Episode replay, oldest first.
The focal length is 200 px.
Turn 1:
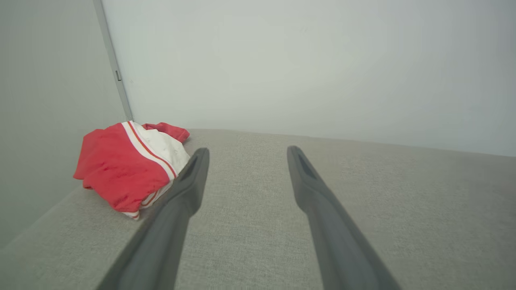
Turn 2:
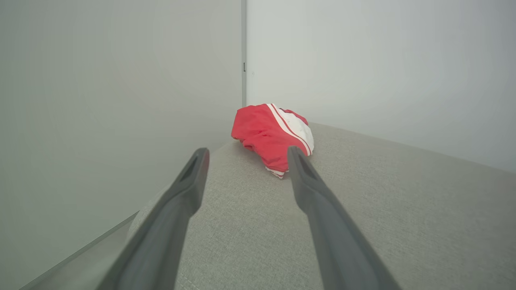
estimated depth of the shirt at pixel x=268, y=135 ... 35.9cm
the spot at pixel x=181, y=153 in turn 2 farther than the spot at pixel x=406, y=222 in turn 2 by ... 45.2cm
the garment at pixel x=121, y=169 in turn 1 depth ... 27.2cm
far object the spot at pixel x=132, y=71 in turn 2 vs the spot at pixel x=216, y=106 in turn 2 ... The spot at pixel x=216, y=106 in turn 2
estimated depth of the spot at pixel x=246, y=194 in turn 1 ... 30.5cm
